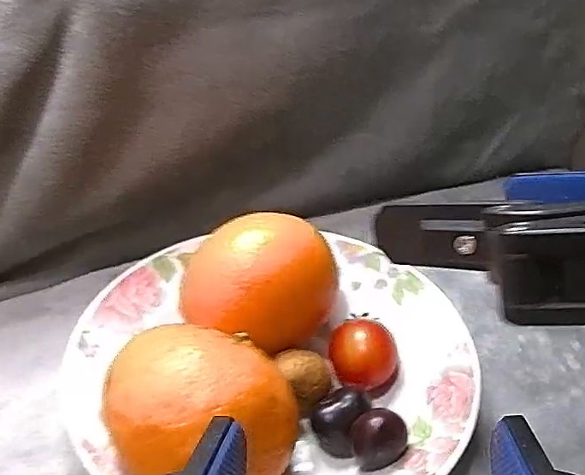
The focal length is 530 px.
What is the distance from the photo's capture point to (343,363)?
8.73 inches

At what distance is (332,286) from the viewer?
0.24 metres

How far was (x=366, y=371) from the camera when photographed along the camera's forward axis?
0.22m

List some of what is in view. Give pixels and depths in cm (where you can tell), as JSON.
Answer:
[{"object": "floral white plate", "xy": [439, 451], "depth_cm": 17.7}, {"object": "red tomato", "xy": [363, 354], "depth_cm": 21.9}, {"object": "brown kiwi", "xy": [304, 376]}]

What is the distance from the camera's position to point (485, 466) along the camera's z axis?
0.643ft

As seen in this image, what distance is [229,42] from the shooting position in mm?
274

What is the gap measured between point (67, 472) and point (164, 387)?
88mm

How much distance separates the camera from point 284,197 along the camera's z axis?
34.9cm

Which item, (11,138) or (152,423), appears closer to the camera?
(152,423)

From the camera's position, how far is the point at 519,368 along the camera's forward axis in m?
0.24

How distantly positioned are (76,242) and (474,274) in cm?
24.2

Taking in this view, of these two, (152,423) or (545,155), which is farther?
(545,155)

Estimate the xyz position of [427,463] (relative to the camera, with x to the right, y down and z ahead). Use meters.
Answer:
(0.048, 0.083, 0.175)

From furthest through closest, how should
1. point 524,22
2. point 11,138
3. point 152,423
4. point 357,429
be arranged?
point 524,22 > point 11,138 > point 357,429 > point 152,423

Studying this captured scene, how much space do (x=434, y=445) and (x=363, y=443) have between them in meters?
0.03

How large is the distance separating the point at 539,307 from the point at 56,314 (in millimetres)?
258

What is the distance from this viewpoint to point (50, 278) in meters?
0.30

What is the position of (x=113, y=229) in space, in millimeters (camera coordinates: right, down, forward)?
(-108, -7, 305)
